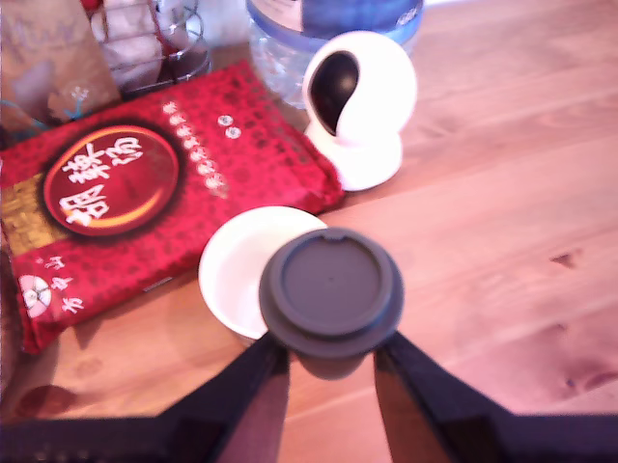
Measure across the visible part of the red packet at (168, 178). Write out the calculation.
Actual span ≈ 20.8 cm
Edges: (11, 256), (284, 121)
Span in the image = √((284 - 11)² + (256 - 121)²) = 305 px
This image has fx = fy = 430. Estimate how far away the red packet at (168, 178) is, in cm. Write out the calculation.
Distance = focal length · actual span / span in the image = 430 · 20.8 / 305 = 29.3 cm
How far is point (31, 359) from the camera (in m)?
0.29
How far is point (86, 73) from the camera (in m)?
0.32
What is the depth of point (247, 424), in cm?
8.2
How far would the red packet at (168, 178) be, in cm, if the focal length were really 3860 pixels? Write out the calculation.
Distance = focal length · actual span / span in the image = 3860 · 20.8 / 305 = 263.2 cm
